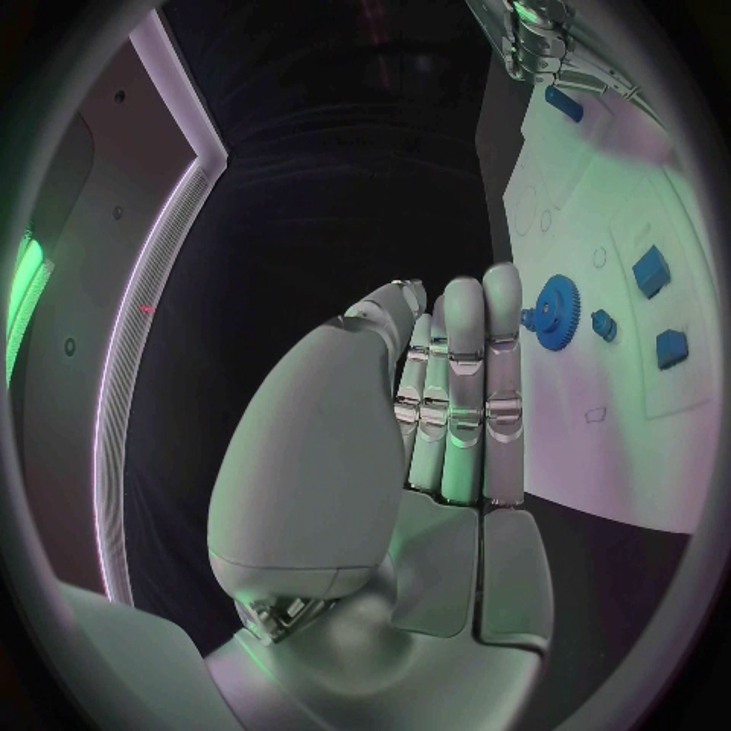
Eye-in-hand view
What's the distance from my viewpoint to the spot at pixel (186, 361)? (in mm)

Maybe 739 millimetres.

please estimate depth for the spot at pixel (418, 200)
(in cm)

About 70.3 centimetres.

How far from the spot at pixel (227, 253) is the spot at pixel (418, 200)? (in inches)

Around 35.4 inches.

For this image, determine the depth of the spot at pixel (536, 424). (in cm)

About 17.2 centimetres.

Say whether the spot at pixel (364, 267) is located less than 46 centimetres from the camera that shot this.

no

